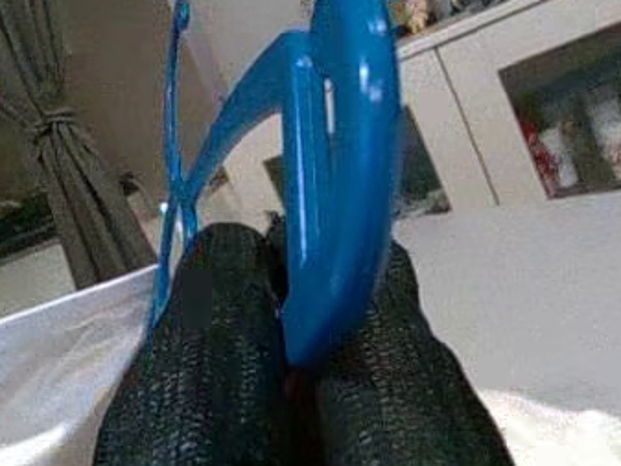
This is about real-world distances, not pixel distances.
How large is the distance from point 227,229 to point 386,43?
0.031 metres

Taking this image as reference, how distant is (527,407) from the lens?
1.445 feet

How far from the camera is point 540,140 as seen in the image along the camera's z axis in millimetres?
1098

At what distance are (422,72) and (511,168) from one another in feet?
0.602

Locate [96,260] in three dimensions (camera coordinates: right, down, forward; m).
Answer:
(-0.461, 0.060, 1.556)

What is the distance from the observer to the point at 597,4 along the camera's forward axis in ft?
3.255

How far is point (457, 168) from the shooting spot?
43.53 inches

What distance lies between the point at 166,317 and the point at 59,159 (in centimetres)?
153.5

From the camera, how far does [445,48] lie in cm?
105.7

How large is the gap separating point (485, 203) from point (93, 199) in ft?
2.672

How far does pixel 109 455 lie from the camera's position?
0.207 feet

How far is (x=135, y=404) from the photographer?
0.064 meters

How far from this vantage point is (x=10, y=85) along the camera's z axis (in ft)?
4.861

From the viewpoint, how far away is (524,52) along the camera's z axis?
103.1 centimetres

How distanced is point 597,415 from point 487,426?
1.235ft

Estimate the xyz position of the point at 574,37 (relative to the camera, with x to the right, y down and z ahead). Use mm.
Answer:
(343, -259, 1012)

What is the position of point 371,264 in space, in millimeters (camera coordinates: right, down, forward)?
(5, 3, 63)
